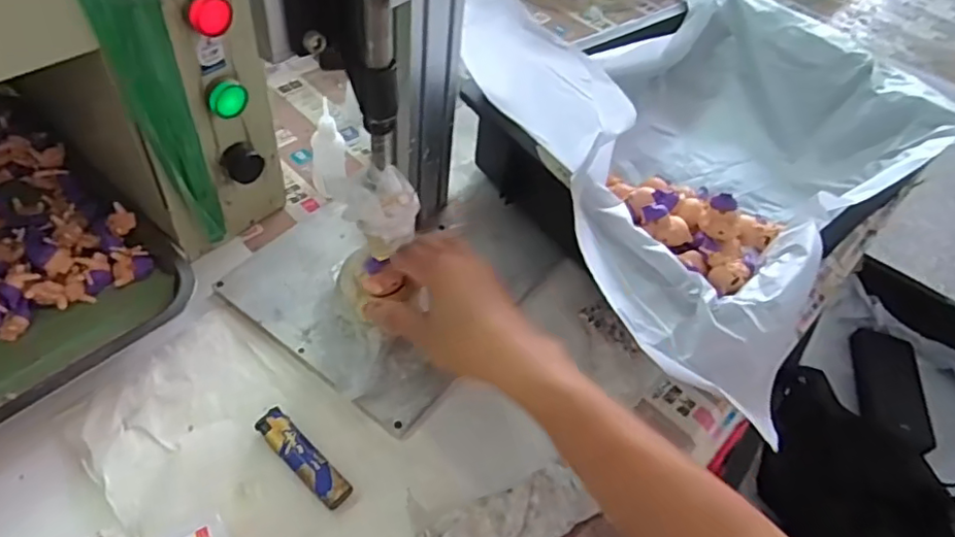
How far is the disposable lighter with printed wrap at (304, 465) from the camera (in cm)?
42.1
